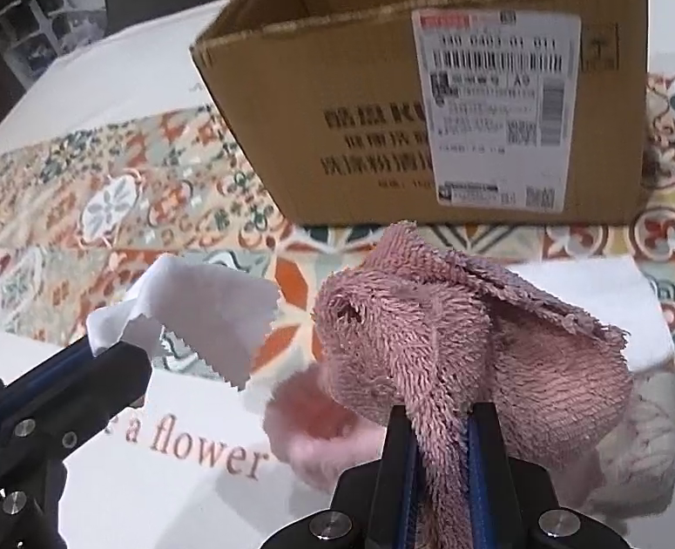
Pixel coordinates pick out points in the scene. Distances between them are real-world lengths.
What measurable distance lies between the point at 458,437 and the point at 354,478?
2.4 cm

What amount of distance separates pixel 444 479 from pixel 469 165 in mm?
206

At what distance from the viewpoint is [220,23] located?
29.0cm

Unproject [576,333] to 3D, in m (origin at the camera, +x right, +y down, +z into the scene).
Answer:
(0.064, 0.016, 0.134)

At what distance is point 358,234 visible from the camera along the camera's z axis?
0.355 m

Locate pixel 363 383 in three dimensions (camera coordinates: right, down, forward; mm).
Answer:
(7, 29, 142)

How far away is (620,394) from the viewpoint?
0.126m

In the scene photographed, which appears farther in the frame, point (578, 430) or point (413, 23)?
point (413, 23)

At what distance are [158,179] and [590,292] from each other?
40.3 centimetres

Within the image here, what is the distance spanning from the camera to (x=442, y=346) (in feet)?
0.396

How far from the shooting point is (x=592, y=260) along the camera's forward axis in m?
0.253

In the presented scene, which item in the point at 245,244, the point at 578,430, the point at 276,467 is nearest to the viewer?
the point at 578,430

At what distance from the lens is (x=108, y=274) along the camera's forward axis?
0.437m

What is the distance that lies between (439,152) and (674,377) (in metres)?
0.164

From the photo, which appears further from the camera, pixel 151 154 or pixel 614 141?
pixel 151 154

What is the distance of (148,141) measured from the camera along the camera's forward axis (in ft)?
1.802

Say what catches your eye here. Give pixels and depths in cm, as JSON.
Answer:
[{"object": "open brown cardboard box", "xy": [432, 80], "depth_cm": 23.9}, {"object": "folded white cloth", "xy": [616, 307], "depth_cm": 22.3}, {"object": "dusty-pink fuzzy towel", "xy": [457, 349], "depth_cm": 12.1}, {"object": "pale printed pouch", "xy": [651, 437], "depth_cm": 18.6}]

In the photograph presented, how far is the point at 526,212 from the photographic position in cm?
29.3
